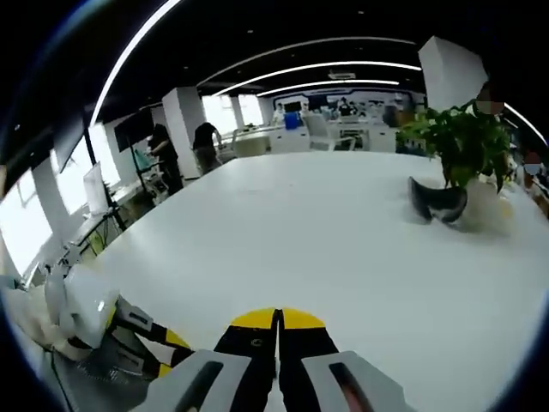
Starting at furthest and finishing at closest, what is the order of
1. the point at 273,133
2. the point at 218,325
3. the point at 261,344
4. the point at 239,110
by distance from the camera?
the point at 239,110 → the point at 273,133 → the point at 218,325 → the point at 261,344

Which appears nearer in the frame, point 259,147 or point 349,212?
point 349,212

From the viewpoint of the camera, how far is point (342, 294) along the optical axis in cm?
24.2

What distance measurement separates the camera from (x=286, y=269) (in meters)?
0.310

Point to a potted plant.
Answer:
[462,146]

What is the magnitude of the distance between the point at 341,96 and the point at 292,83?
59.53 inches

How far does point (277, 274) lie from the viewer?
30.5 cm

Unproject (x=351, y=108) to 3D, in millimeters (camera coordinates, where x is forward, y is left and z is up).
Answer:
(3586, -1886, 2797)

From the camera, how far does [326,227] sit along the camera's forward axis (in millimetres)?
388

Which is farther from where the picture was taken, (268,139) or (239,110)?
(239,110)

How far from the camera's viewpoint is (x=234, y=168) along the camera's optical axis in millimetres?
1021

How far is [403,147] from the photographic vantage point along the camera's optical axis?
2437mm

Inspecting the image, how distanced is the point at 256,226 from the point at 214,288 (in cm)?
19.5

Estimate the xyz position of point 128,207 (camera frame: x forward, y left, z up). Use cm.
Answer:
(154.6, 166.7, 15.3)

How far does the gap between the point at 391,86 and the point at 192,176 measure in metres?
5.677

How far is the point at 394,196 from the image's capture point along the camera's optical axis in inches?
17.45

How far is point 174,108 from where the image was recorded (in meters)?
2.991

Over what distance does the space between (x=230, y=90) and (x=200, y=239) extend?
17.925 feet
